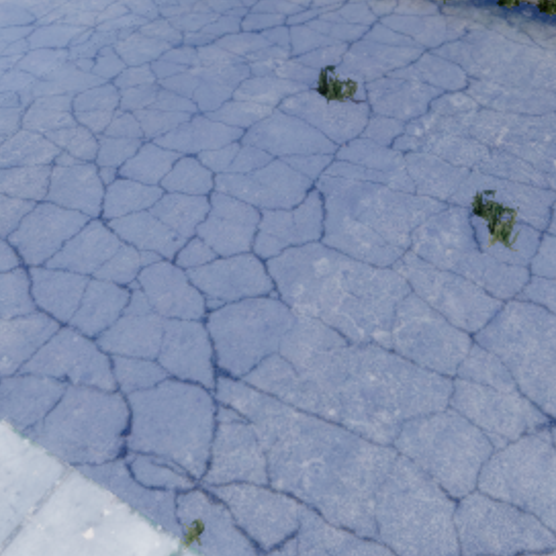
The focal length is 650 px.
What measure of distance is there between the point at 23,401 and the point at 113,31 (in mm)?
5781

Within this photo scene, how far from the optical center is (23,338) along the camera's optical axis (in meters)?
5.68

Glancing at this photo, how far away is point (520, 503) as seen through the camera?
474cm

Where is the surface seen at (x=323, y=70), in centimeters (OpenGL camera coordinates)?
(61, 278, -834)

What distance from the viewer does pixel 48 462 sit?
196 inches

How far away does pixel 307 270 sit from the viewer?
613 cm

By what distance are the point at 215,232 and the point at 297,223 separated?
0.81 m

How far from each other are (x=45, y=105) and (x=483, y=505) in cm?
643

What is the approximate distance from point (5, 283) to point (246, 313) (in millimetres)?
2219

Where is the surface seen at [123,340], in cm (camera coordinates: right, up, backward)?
(-129, -48, -566)

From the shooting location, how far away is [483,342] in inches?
221

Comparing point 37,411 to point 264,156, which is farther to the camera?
point 264,156

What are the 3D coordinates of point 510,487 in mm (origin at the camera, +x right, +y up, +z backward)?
(1664, -1455, -4817)

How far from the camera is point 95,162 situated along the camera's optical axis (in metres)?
7.15

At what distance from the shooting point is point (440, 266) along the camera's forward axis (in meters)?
6.15

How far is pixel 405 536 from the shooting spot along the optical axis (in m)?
4.62

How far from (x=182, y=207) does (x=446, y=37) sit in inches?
191

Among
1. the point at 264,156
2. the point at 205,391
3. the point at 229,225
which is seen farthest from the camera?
the point at 264,156

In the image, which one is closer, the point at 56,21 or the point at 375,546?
the point at 375,546

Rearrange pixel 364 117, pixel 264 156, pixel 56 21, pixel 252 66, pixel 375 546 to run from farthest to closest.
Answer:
1. pixel 56 21
2. pixel 252 66
3. pixel 364 117
4. pixel 264 156
5. pixel 375 546

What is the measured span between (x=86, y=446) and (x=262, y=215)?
272 cm

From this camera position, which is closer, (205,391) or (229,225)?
(205,391)

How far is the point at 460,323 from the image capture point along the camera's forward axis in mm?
5727
